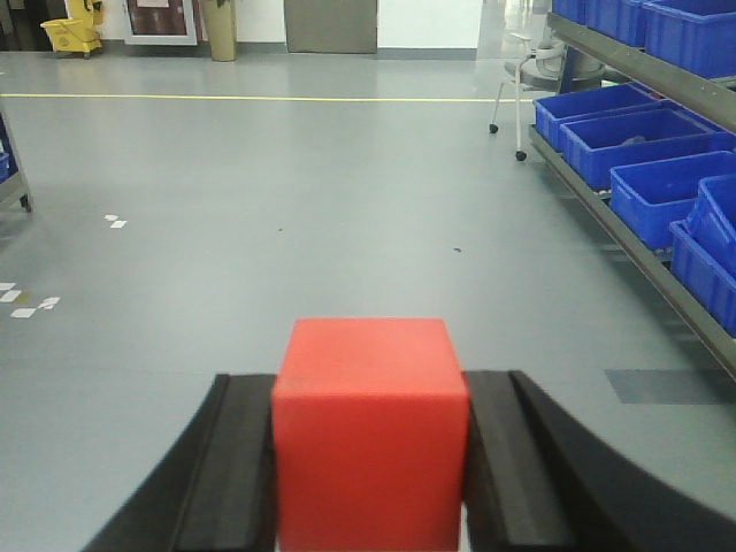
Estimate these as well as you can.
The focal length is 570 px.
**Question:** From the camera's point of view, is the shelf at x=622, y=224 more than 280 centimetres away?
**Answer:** No.

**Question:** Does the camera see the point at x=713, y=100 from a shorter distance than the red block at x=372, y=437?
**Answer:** No.

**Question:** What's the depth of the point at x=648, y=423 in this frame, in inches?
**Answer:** Roughly 55.7 inches.

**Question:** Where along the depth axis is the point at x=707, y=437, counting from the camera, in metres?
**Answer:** Roughly 1.377 metres.

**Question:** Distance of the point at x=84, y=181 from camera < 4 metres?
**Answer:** Yes.

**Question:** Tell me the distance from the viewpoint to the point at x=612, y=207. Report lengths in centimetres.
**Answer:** Roughly 195.6 centimetres.

